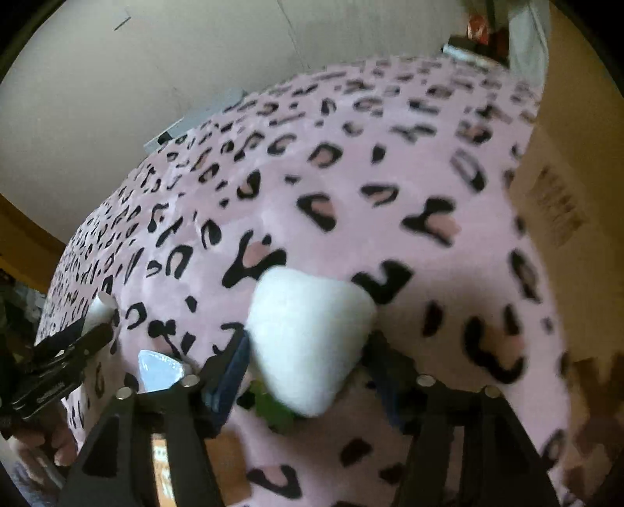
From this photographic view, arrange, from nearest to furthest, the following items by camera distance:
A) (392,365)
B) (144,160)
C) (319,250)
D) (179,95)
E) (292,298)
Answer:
(392,365) → (292,298) → (319,250) → (144,160) → (179,95)

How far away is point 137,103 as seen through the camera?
642 millimetres

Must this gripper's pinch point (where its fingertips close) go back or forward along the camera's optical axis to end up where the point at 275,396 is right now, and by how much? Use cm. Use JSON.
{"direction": "back", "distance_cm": 2.7}

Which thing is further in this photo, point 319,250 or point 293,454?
point 319,250

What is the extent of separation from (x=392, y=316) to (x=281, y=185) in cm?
12.7

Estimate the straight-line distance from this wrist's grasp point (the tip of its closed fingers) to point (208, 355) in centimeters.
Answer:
6.7

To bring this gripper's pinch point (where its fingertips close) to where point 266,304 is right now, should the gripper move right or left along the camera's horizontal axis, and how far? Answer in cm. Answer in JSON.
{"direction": "left", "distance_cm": 2.0}

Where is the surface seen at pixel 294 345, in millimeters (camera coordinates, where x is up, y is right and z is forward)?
(-32, -5, 99)

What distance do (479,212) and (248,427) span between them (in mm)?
190

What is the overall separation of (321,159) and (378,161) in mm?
47

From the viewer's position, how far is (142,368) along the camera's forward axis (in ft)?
0.42

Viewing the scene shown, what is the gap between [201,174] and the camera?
9.65 inches

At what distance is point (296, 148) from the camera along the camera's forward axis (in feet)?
0.66

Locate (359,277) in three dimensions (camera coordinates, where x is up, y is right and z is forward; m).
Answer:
(-0.004, 0.029, 0.129)

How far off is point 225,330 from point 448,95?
0.31 m

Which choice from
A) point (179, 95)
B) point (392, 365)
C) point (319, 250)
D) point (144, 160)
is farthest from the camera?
point (179, 95)

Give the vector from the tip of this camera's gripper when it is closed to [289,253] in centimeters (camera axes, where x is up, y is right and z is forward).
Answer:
(4.7, -1.2, 2.1)

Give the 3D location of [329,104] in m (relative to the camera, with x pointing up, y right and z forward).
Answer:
(0.189, 0.026, 0.227)

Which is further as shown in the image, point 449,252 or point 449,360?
point 449,252

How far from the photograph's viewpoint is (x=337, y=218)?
0.491ft

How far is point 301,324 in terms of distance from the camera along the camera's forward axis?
0.10 meters

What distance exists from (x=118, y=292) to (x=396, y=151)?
293 mm

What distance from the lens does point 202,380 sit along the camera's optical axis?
0.255 feet

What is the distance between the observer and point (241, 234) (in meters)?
0.17

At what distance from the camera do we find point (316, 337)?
97mm

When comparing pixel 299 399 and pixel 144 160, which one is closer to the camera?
pixel 299 399

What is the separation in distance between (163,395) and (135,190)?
390 mm
